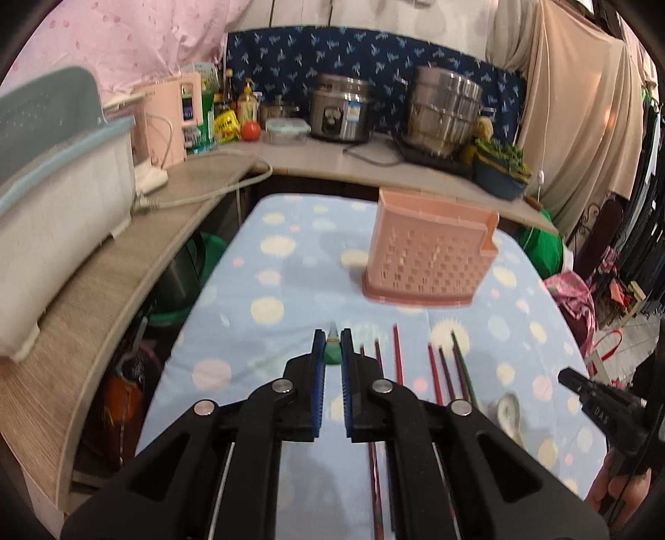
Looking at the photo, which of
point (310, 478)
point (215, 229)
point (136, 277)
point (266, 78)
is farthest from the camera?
point (266, 78)

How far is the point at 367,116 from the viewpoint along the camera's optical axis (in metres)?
0.817

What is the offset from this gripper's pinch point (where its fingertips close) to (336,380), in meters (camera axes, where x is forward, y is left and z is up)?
(0.139, -0.004, -0.089)

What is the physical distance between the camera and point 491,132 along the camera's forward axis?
2.565 feet

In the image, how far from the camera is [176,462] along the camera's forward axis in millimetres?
42

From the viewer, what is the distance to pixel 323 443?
21.2 cm

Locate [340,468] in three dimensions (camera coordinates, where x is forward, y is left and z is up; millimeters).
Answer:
(193, -7, -192)

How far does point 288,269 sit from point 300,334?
0.401 feet

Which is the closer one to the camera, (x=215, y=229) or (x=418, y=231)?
(x=418, y=231)

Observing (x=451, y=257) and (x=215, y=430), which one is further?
(x=451, y=257)

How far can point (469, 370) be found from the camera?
0.283 metres

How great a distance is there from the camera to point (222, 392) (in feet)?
0.779

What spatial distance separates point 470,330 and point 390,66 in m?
1.098

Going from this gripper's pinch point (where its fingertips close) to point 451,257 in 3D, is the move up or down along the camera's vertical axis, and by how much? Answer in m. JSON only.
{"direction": "up", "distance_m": 0.051}

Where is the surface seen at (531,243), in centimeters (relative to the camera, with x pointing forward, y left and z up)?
(82.8, -83.1, 11.2)

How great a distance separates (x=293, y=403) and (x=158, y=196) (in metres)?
0.505

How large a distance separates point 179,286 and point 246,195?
368 millimetres

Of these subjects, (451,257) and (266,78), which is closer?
(451,257)

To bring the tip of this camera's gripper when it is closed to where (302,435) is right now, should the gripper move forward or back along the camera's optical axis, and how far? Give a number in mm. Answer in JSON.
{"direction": "back", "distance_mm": 67}

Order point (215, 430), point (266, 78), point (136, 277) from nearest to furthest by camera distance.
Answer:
point (215, 430) → point (136, 277) → point (266, 78)

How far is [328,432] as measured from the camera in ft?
0.726

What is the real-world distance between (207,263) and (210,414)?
0.681m

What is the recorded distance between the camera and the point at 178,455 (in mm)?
44

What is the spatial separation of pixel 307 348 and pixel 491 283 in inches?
14.16

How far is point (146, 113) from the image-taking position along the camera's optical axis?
37.3 cm

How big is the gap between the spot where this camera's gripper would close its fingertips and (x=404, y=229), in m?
0.194

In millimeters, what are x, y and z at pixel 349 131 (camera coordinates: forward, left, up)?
(820, -61, 494)
